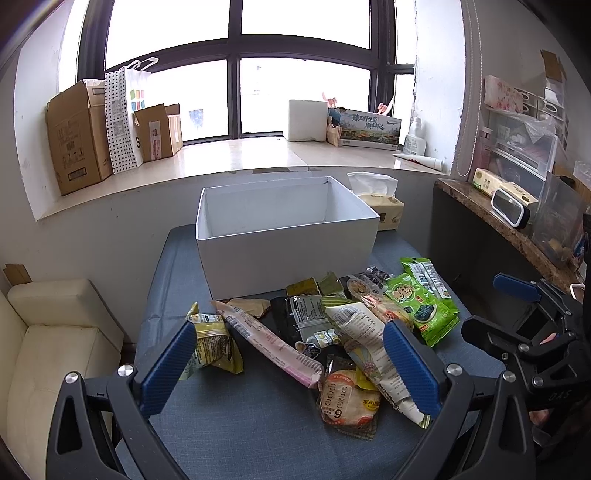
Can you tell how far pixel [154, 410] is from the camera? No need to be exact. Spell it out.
Six centimetres.

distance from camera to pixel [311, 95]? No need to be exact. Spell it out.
Ninety centimetres.

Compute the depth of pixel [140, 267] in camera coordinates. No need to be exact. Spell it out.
Fifty-nine centimetres.

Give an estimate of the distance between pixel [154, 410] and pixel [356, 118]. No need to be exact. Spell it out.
Ninety-six centimetres.

